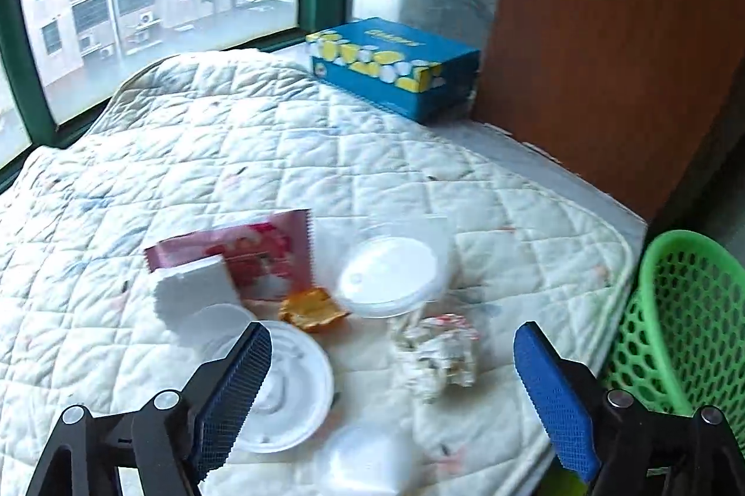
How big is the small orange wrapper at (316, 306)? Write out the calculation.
Real size: about 3.3 cm
Edge pixels: (297, 327), (328, 293)
Size in the image = sqrt((328 - 297)^2 + (327 - 293)^2) = 46 px
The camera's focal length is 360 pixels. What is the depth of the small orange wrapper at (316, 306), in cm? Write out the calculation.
Distance = focal length * real size / size in the image = 360 * 3.3 / 46 = 25.8 cm
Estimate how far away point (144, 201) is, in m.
0.34
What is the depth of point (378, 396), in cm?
23.3
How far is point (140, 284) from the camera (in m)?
0.27
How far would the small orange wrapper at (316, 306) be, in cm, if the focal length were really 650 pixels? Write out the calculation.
Distance = focal length * real size / size in the image = 650 * 3.3 / 46 = 46.6 cm
